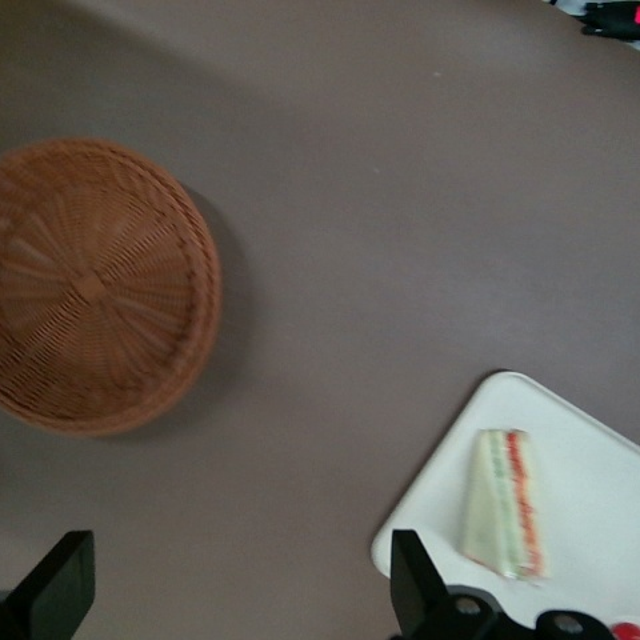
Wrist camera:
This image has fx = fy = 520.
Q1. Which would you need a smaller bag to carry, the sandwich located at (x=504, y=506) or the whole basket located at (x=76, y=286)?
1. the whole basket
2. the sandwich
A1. 2.

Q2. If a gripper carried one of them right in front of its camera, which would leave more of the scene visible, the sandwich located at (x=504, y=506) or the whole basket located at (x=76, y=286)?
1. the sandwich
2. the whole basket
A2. 1.

